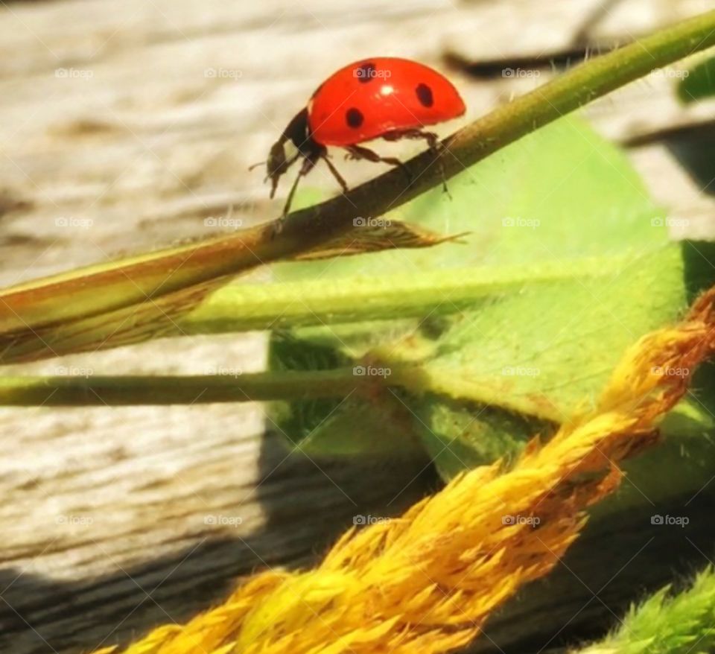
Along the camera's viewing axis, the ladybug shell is 2.8 inches out.
